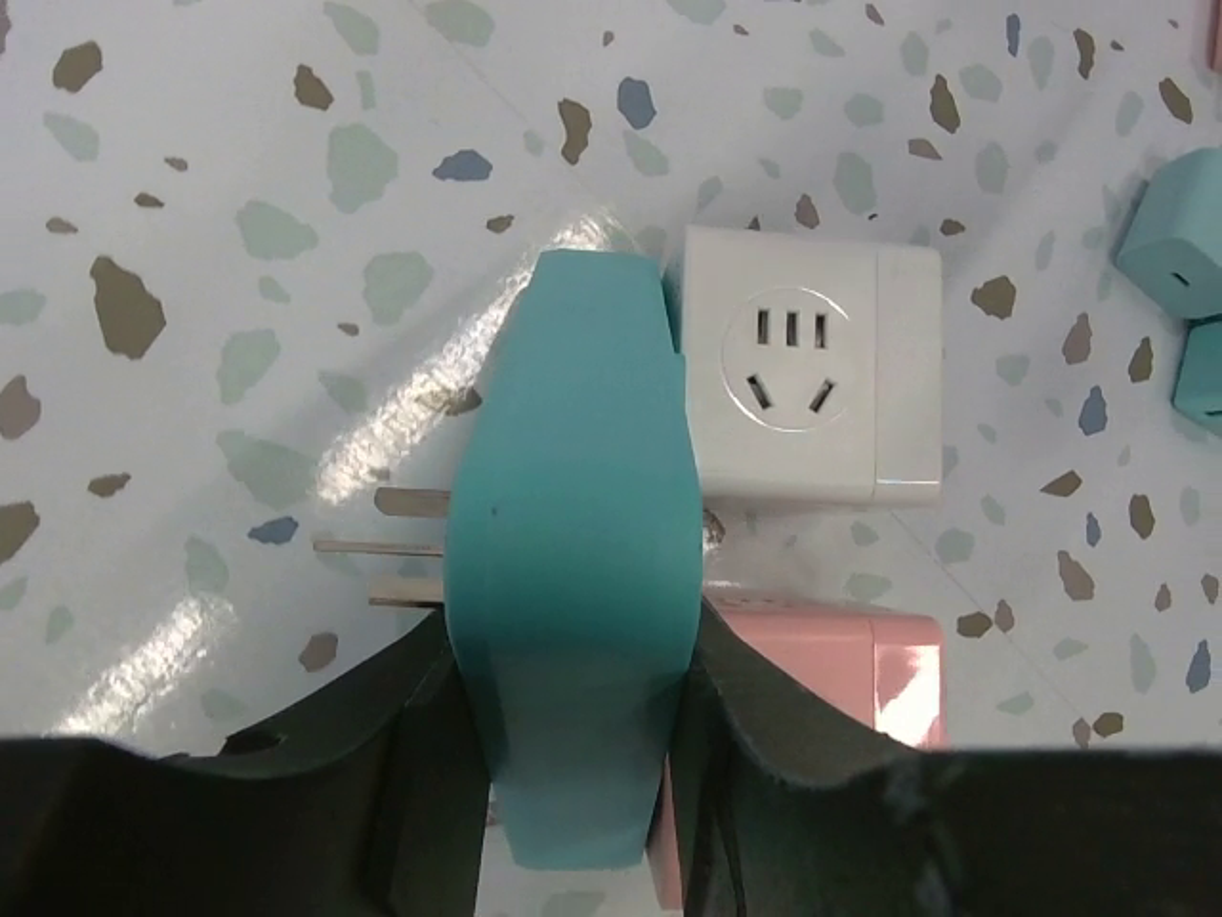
Euclidean the pink cube at x=871, y=660–the teal plug at x=575, y=501 - 8.8 cm.
the teal plug at x=575, y=501 width (real) - 3.2 cm.
the teal plug at x=575, y=501 measured length - 13.9 cm.
depth reading for the teal plug at x=575, y=501 - 9.3 cm.
